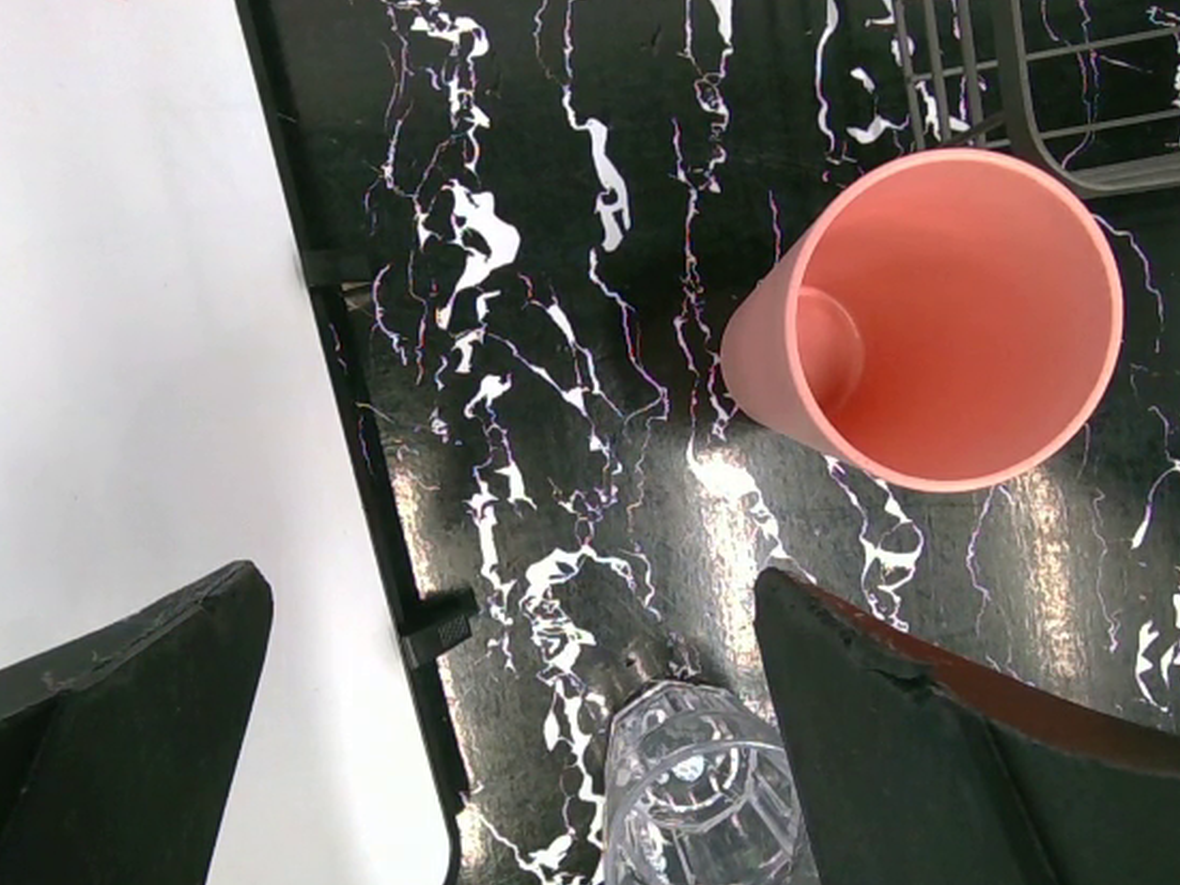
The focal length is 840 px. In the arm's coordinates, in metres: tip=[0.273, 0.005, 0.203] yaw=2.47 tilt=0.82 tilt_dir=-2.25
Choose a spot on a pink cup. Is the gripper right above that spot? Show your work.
Pink cup: at (930, 340)
Spot straight below the gripper: (518, 503)
Offset right in the image ≈ 0.144 m
Offset up in the image ≈ 0.062 m
Image right, in the arm's axes = (cos(yaw), sin(yaw)) = (cos(2.47), sin(2.47)) = (-0.783, 0.622)
Image up, in the arm's axes = (-sin(yaw), cos(yaw)) = (-0.622, -0.783)
Move = offset right · image right + offset up · image up = 0.144 · (-0.783, 0.622) + 0.062 · (-0.622, -0.783) = (-0.151, 0.041) m
Goal = tip + move = (0.273, 0.005) + (-0.151, 0.041) = (0.122, 0.046) m
Distance to move = √((-0.151)² + 0.041²) = 0.156 m
Lined up (within 0.02 m)? 0.156 ≥ 0.02, so no
